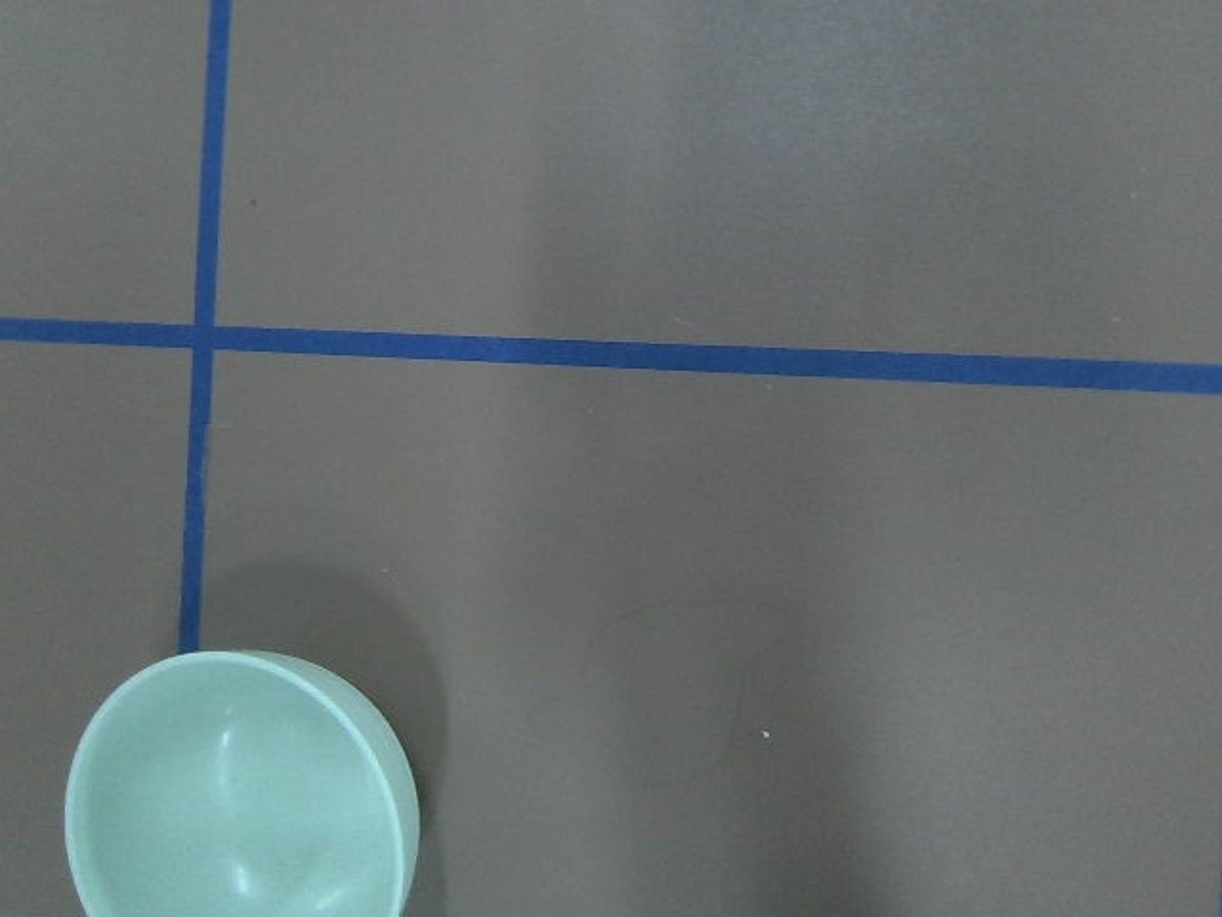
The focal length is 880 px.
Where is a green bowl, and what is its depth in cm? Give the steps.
Pixel: (243, 788)
Edge pixels: (69, 784), (413, 784)
Size in the image = 413 − 69 = 344 px
Physical size ≈ 13.1 cm
Distance from the camera = focal length × physical size / size in the image = 880 × 13.1 / 344 = 33.5 cm
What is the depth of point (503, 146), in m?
0.347
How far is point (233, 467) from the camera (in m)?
0.371
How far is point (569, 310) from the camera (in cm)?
34.2
